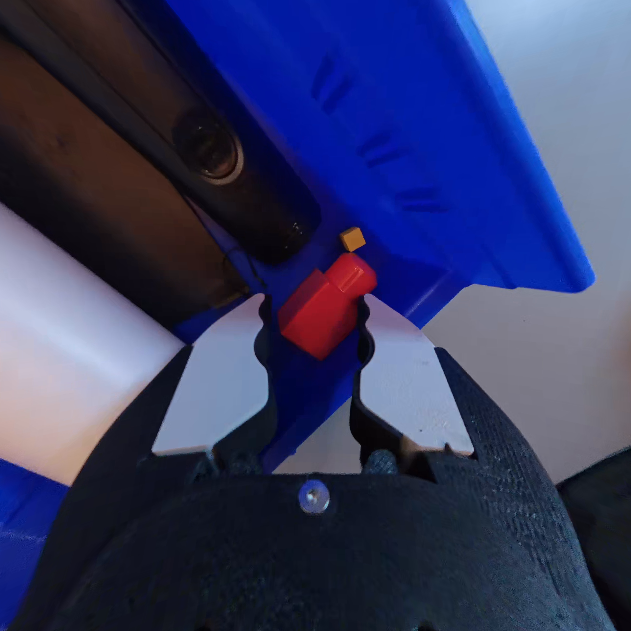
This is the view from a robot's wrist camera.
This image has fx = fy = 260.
**Question:** Compute the depth of the spot at pixel column 150, row 327 in camera coordinates. [cm]
**Answer:** The camera is 12.0 centimetres from the spot at pixel column 150, row 327.

**Question:** Give me the direct distance from the spot at pixel column 58, row 307 to the spot at pixel column 619, row 472. [cm]
**Answer:** It comes to 54.5 centimetres.

**Question:** Looking at this photo, would you say the spot at pixel column 372, row 508 is nearer to the camera than the spot at pixel column 157, row 359? Answer yes or no.
**Answer:** Yes

**Question:** Could you estimate how far the spot at pixel column 321, row 402 is from the camera? [cm]
**Answer:** The camera is 14.5 centimetres from the spot at pixel column 321, row 402.

**Question:** Seen from the camera, which is farther off, the spot at pixel column 619, row 472 or the spot at pixel column 508, row 468?
**Answer:** The spot at pixel column 619, row 472 is the farther one.

**Question:** Let me know the depth of the spot at pixel column 58, row 307. [cm]
**Answer:** Estimated at 9.3 centimetres.

